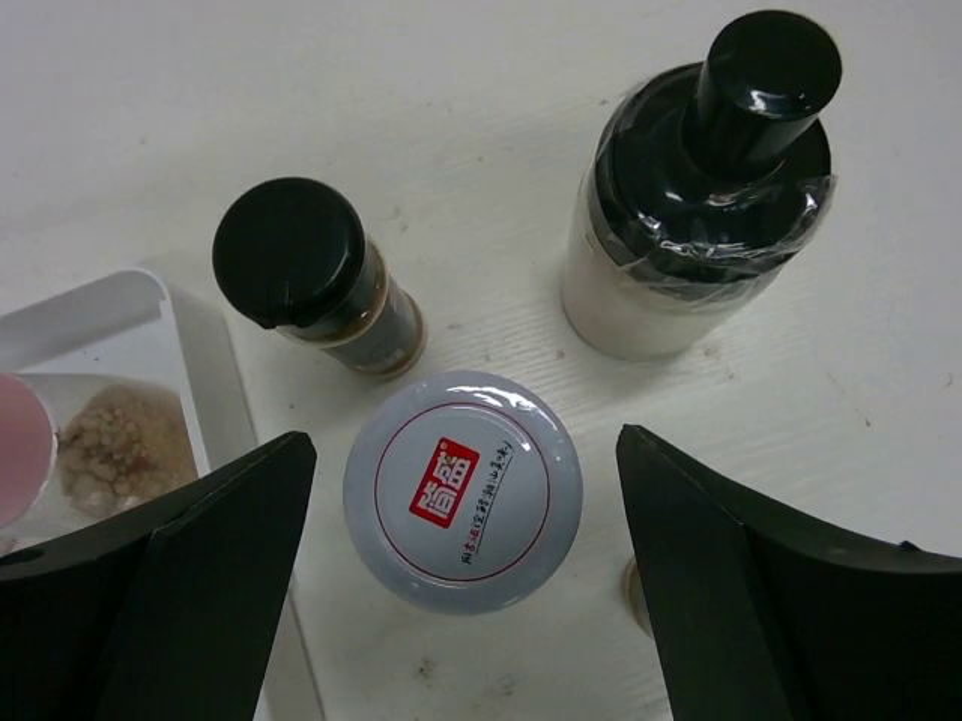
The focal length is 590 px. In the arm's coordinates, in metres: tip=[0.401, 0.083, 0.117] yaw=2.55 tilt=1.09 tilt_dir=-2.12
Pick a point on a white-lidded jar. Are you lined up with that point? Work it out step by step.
White-lidded jar: pixel (462, 476)
Spot straight below the gripper: (464, 442)
Error right in the picture: about -0.001 m
Error up in the picture: about -0.008 m
Picture right, in the arm's axes = (cos(yaw), sin(yaw)) = (cos(2.55), sin(2.55)) = (-0.830, 0.558)
Picture up, in the arm's axes = (-sin(yaw), cos(yaw)) = (-0.558, -0.830)
Move = error right * picture right + error up * picture up = -0.001 * (-0.830, 0.558) + (-0.008) * (-0.558, -0.830) = (0.005, 0.006) m
New position = tip + move = (0.401, 0.083) + (0.005, 0.006) = (0.406, 0.089) m
Distance to move = sqrt(0.005^2 + 0.006^2) = 0.008 m
Lined up (within 0.02 m)? 0.008 < 0.02, so yes
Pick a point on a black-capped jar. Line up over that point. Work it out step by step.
Black-capped jar: pixel (298, 266)
Spot straight below the gripper: (464, 442)
Error right in the picture: about -0.041 m
Error up in the picture: about 0.045 m
Picture right, in the arm's axes = (cos(yaw), sin(yaw)) = (cos(2.55), sin(2.55)) = (-0.830, 0.558)
Picture up, in the arm's axes = (-sin(yaw), cos(yaw)) = (-0.558, -0.830)
Move = error right * picture right + error up * picture up = -0.041 * (-0.830, 0.558) + 0.045 * (-0.558, -0.830) = (0.009, -0.060) m
New position = tip + move = (0.401, 0.083) + (0.009, -0.060) = (0.410, 0.023) m
Distance to move = sqrt(0.009^2 + (-0.060)^2) = 0.061 m
Lined up already (within 0.02 m)? 0.061 >= 0.02, so no
